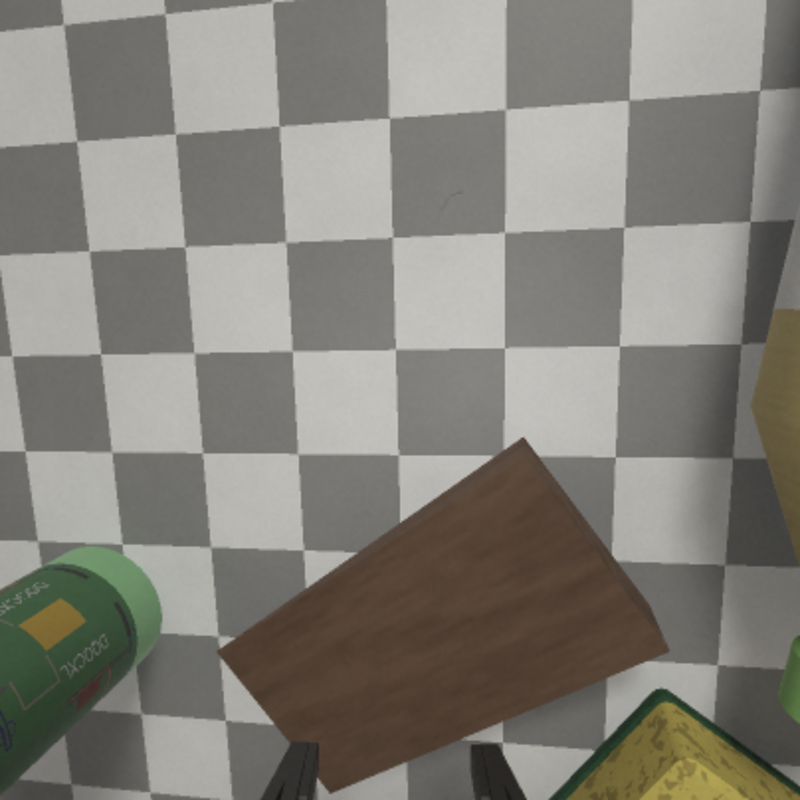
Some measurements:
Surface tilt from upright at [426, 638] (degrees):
77
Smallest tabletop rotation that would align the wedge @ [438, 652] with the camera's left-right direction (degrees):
38
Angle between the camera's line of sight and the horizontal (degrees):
78
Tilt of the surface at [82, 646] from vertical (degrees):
0
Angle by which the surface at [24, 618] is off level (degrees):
90
